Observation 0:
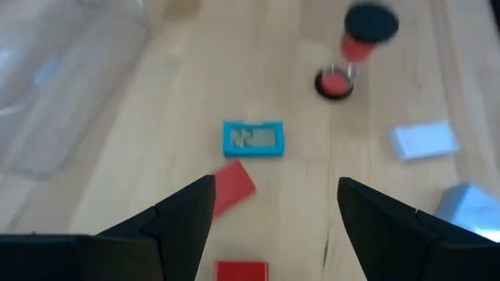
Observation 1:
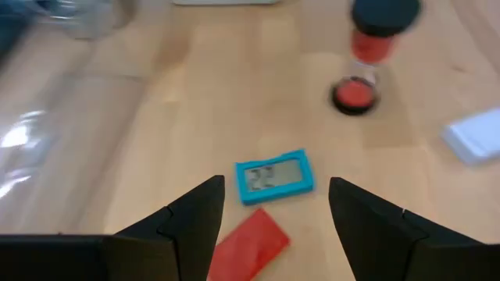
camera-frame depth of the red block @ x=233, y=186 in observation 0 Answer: 23.8 centimetres.
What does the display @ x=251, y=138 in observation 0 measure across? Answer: 3.5 centimetres.
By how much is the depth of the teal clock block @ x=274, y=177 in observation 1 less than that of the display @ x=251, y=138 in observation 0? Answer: 5.0 centimetres.
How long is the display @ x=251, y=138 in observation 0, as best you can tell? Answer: 6.2 centimetres.
